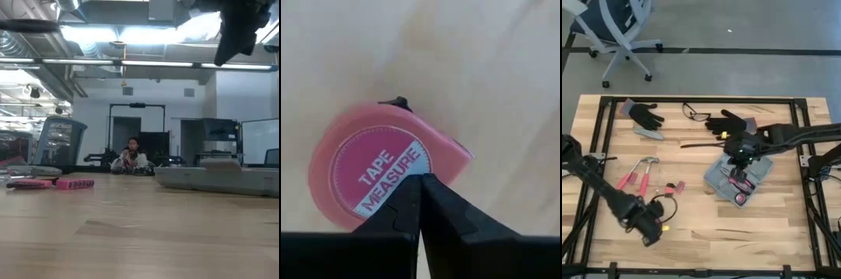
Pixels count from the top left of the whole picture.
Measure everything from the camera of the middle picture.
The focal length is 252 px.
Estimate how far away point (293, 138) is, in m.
0.113
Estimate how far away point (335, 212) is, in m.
0.106
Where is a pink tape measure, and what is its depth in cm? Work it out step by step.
Position in the image: (369, 158)
Edges: (310, 189), (433, 129)
Size in pixels = √((433 - 310)² + (189 - 129)²) = 137 px
Physical size ≈ 5.7 cm
Depth = focal length · physical size / size in pixels = 252 · 5.7 / 137 = 10.5 cm
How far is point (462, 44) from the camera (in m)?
0.113
